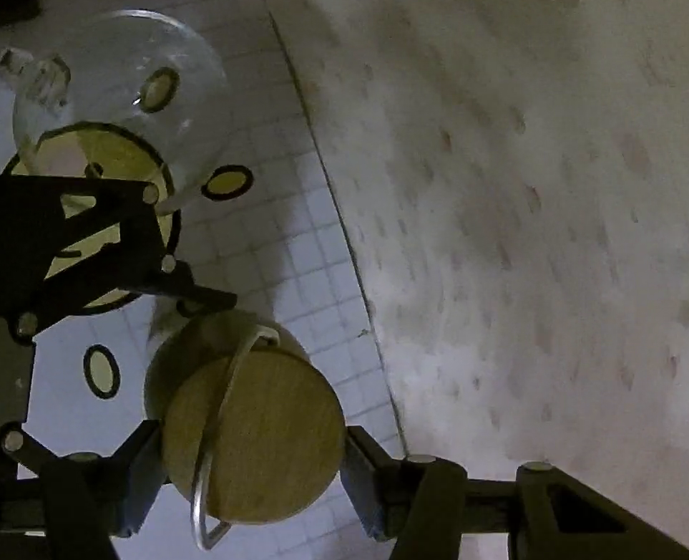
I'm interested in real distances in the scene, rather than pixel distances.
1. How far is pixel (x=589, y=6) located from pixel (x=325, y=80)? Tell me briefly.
Straight line: 0.198m.
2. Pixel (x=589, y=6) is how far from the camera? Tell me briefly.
Roughly 0.112m.
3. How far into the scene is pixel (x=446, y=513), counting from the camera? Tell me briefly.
Roughly 0.078m.
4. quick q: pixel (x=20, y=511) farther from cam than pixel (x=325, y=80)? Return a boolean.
False
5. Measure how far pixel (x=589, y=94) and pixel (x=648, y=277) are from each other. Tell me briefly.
Somewhere around 0.050m.
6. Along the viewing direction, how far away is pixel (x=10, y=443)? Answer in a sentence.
That's 0.127m.
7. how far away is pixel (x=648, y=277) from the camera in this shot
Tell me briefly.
Close to 0.126m.
